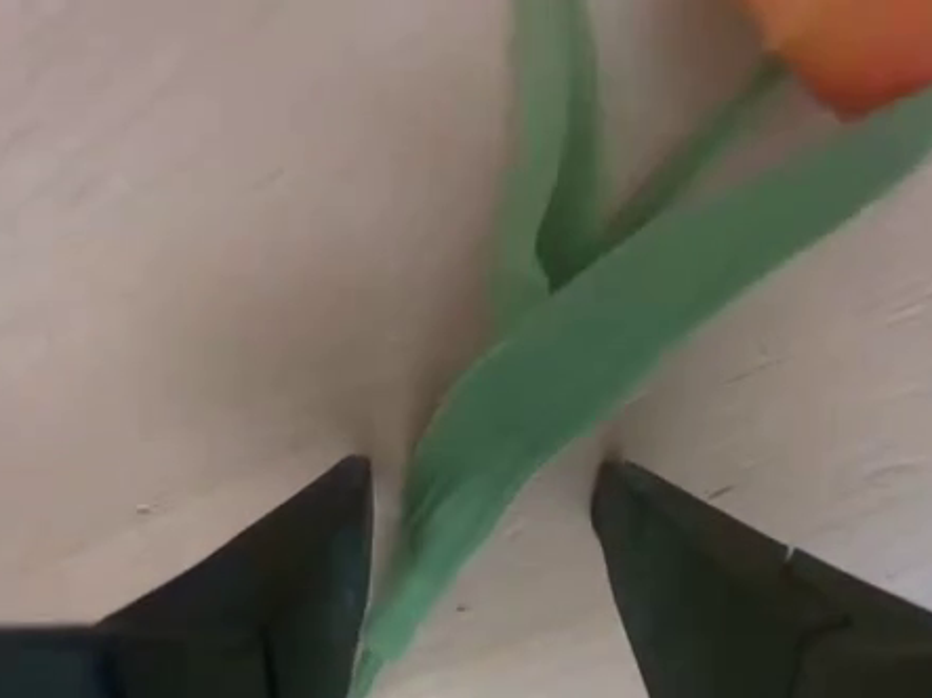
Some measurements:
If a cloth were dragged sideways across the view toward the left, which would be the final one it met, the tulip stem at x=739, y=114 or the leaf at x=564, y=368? The leaf.
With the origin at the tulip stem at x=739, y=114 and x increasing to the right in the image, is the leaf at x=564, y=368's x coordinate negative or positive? Negative.
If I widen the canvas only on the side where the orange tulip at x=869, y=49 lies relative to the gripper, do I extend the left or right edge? Right.
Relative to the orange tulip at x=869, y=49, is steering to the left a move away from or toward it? Away from.
